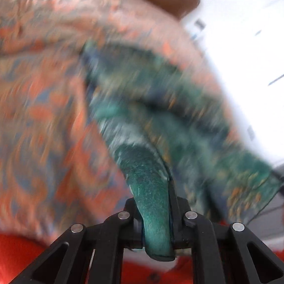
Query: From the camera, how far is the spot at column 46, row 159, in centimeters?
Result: 19.7 cm.
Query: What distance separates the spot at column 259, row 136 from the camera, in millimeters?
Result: 1249 mm.
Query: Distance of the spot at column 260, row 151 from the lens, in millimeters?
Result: 1218 mm.
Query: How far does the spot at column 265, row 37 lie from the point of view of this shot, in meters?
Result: 1.146 m.
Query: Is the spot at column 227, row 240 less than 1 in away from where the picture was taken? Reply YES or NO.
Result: NO.
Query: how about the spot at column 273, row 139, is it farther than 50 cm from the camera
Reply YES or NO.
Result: YES.
